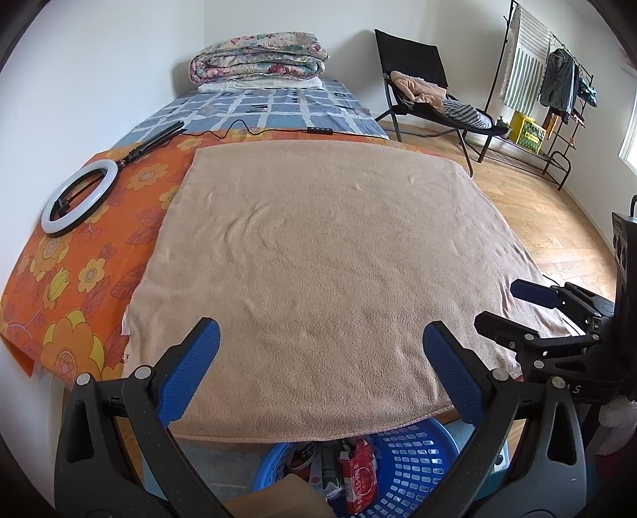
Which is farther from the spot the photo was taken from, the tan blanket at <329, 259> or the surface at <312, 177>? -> the surface at <312, 177>
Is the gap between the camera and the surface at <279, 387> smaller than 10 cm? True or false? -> false
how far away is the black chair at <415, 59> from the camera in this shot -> 118.3 cm
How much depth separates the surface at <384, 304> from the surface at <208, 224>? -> 5.4 cm
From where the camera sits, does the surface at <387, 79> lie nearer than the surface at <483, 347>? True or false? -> false
